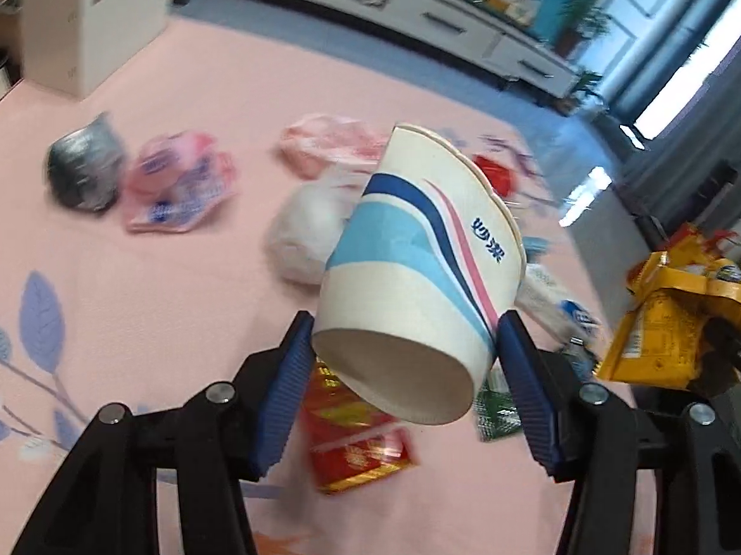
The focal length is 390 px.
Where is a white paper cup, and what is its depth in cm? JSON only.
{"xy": [421, 277], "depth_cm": 10.2}
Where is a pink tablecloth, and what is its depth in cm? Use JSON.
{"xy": [104, 321], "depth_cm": 17.9}
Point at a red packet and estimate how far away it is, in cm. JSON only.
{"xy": [351, 442], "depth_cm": 19.2}
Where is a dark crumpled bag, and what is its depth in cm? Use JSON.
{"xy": [82, 169], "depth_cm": 19.0}
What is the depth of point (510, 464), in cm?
24.5
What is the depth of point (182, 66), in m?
0.362
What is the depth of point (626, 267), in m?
1.477
